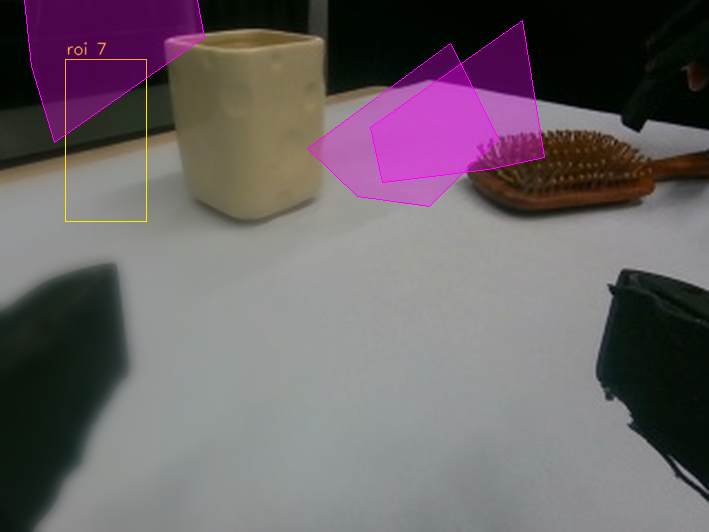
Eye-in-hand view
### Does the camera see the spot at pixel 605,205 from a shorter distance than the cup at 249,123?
No

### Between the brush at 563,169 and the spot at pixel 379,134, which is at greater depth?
The spot at pixel 379,134

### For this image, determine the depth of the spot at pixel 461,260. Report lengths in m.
Around 0.298 m

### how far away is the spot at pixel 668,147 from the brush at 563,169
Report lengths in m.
Around 0.210 m

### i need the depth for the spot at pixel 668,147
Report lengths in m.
Around 0.494 m

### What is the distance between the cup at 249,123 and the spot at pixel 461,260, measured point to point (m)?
Around 0.153 m

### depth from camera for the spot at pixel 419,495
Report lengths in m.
Around 0.165 m

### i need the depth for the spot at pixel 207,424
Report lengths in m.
Around 0.185 m

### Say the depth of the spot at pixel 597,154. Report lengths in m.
Around 0.385 m

